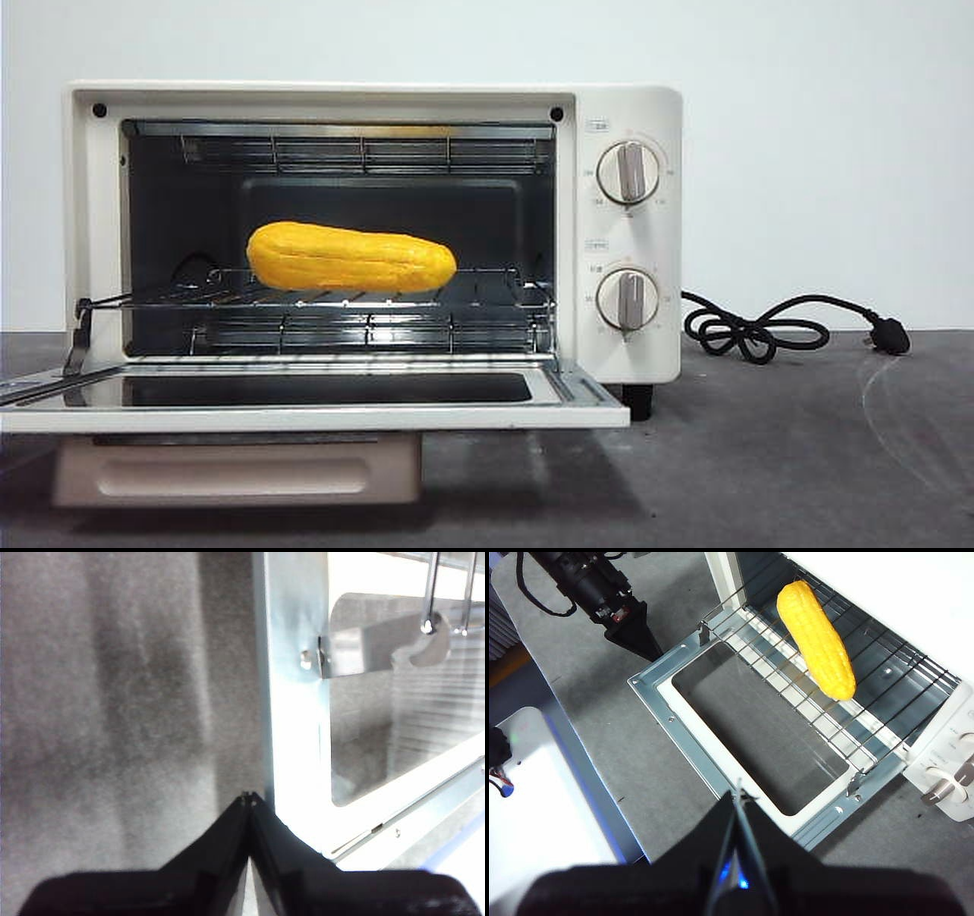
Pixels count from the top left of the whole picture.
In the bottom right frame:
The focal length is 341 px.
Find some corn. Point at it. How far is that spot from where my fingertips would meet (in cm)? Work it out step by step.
Where the fingertips would meet: at (740, 814), depth ≈ 12.3 cm
Corn: at (814, 638), depth ≈ 34.3 cm
Ahead = object depth − fingertip depth = 34.3 − 12.3 = 22.0 cm
Right of the fingertips ≈ 7.7 cm
Down from the fingertips ≈ -12.4 cm
Total distance = √(ahead² + right² + down²) = √(22.0² + 7.7² + (-12.4)²) = 26.4 cm
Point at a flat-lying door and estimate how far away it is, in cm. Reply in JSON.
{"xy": [739, 714], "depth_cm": 43.0}
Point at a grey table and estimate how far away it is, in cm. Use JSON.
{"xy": [679, 772], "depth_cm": 41.5}
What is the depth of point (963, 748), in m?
0.23
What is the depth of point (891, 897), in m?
0.05
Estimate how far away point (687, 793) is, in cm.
40.4
